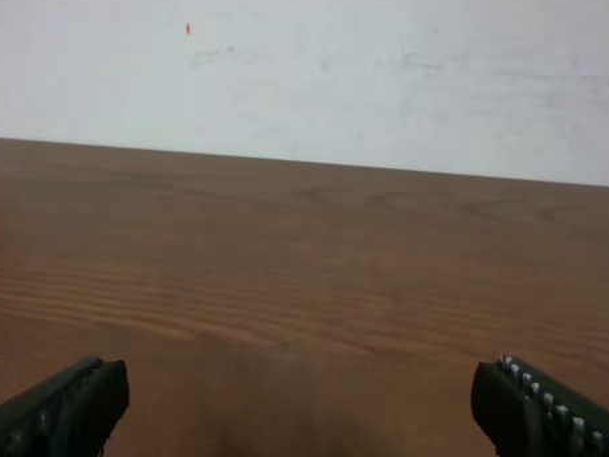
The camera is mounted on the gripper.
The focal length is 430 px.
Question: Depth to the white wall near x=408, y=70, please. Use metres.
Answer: 0.546 m

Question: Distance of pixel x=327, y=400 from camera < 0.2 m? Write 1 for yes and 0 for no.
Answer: 0

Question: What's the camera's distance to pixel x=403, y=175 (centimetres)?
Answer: 60.0 cm

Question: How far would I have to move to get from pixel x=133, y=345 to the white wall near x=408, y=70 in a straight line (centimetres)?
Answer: 45.0 cm

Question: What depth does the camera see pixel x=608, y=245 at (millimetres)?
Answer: 470 mm

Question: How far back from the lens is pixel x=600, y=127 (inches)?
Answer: 22.2 in

